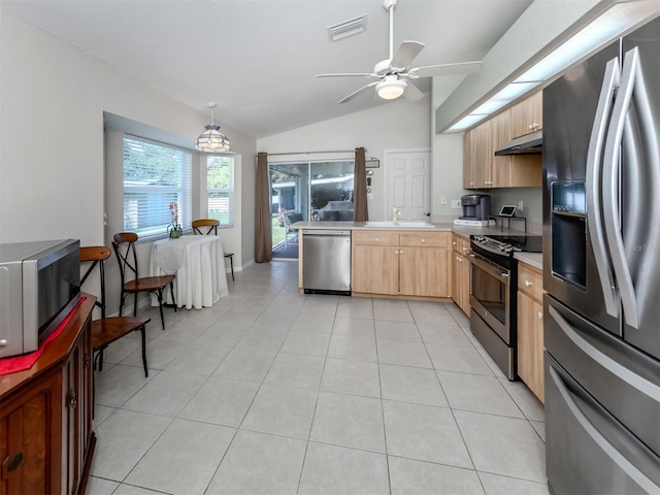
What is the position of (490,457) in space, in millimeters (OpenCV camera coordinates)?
(779, 1019, 1476)

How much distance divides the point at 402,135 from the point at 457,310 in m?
3.47

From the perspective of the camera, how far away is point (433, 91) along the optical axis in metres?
4.37

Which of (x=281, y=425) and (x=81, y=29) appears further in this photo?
(x=81, y=29)

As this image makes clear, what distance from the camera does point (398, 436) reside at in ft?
5.27

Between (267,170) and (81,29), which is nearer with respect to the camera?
(81,29)

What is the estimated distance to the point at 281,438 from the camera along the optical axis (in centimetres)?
159

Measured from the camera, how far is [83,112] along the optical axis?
2424mm

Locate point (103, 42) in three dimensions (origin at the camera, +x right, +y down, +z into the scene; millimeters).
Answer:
(-1740, -1573, 2336)

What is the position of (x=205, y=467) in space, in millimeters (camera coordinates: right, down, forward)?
(-579, 1026, 1417)

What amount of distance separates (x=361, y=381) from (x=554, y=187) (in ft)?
5.34

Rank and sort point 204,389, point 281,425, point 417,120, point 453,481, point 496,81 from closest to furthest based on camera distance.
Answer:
point 453,481, point 281,425, point 204,389, point 496,81, point 417,120

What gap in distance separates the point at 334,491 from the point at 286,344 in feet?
4.69

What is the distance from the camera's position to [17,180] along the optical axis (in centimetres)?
197

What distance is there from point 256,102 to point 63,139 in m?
2.45

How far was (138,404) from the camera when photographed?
6.11 feet

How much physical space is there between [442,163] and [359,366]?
3.21 metres

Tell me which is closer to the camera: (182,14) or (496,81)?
(182,14)

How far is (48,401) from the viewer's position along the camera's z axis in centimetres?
95

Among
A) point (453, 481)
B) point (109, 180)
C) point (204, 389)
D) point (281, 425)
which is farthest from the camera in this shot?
point (109, 180)

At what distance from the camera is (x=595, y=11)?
156cm

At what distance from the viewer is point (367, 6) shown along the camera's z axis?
2488 mm

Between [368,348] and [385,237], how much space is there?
5.19 ft
